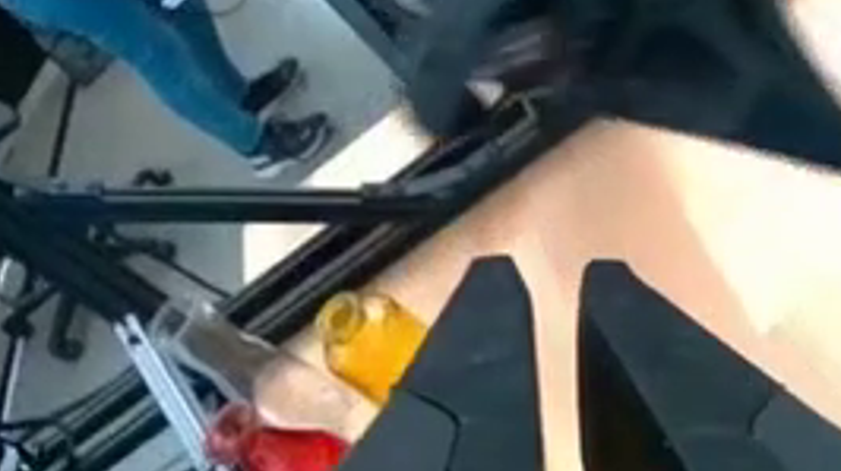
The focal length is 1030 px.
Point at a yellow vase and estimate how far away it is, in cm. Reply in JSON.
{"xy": [371, 327], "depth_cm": 64.8}
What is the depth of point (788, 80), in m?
0.288
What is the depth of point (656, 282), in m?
0.629
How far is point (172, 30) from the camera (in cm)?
227.6
